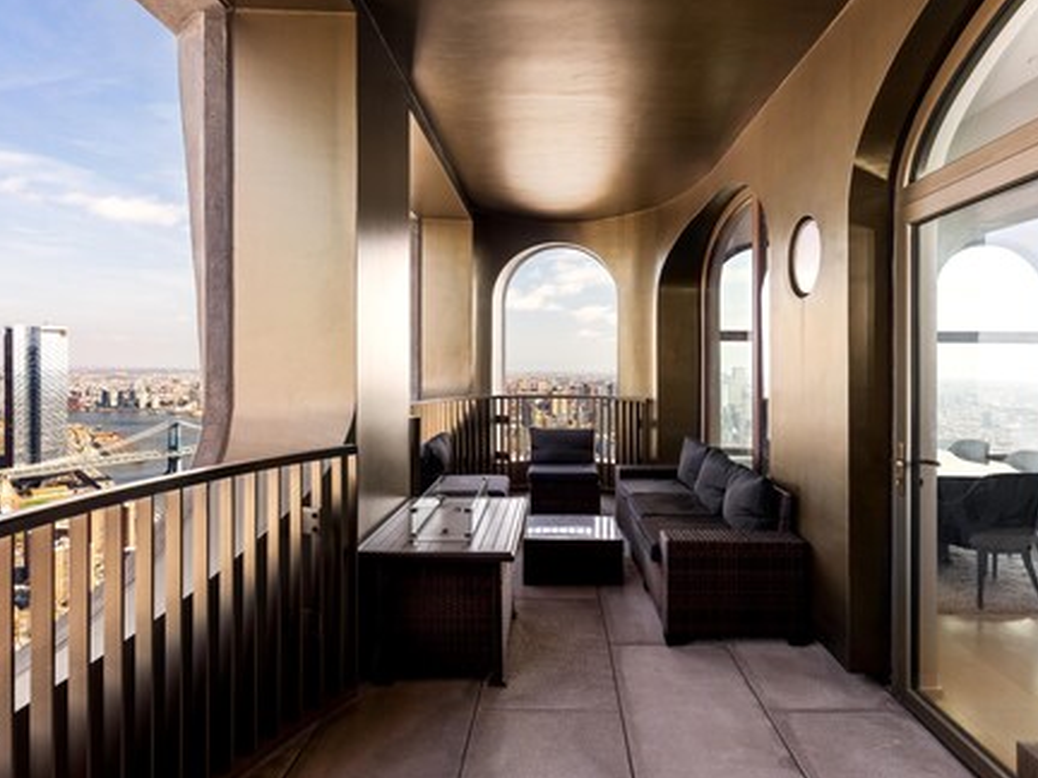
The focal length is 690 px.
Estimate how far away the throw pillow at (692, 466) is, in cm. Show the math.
Opposite edges: (698, 439), (680, 483)
Real span: about 37.1 cm
Span in pixels = sqrt((698 - 680)^2 + (483 - 439)^2) = 48 px
Distance = focal length * real span / span in pixels = 690 * 37.1 / 48 = 533.3 cm
